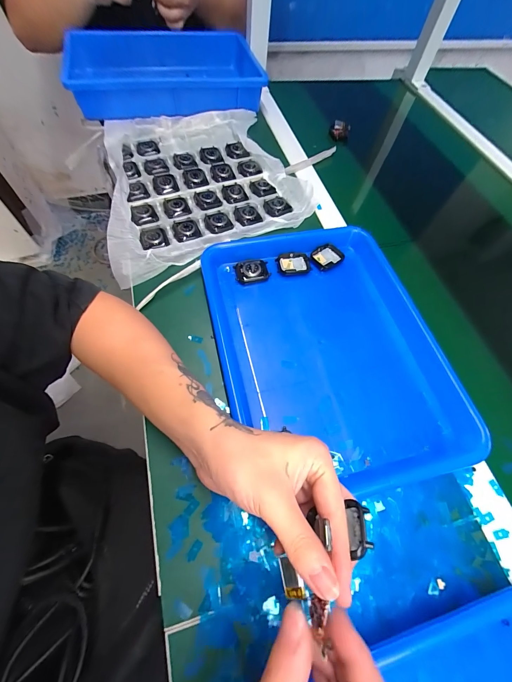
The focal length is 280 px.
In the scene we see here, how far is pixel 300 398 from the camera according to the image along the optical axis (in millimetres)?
318

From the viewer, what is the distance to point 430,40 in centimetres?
64.3

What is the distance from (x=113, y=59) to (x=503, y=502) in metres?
1.010

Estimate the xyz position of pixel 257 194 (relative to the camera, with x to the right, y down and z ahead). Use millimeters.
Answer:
(3, -245, 468)

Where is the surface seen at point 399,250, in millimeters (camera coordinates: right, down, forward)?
(241, -152, 471)

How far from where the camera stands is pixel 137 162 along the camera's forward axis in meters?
0.486

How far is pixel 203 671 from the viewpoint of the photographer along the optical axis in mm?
215

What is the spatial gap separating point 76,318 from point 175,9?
902mm

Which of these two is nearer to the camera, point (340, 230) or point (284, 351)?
point (284, 351)

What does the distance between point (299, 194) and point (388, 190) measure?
100.3 centimetres

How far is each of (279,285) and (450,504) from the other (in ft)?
1.020

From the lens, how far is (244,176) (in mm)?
478

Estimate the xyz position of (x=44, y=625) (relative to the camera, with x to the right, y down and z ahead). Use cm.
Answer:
(-19.5, 26.2, 25.8)

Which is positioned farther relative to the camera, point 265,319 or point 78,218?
point 78,218

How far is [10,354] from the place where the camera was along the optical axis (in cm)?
24.7

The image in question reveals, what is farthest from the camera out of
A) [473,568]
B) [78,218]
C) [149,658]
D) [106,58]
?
[78,218]

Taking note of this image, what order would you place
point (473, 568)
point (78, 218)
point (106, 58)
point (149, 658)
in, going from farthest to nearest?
1. point (78, 218)
2. point (106, 58)
3. point (149, 658)
4. point (473, 568)

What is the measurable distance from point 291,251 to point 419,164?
105.0 cm

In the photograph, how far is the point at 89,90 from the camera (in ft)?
1.780

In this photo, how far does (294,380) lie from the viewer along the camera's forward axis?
0.326 m

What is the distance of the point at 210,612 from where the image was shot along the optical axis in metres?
0.233

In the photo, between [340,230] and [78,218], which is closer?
[340,230]

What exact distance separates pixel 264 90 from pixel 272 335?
0.596 metres
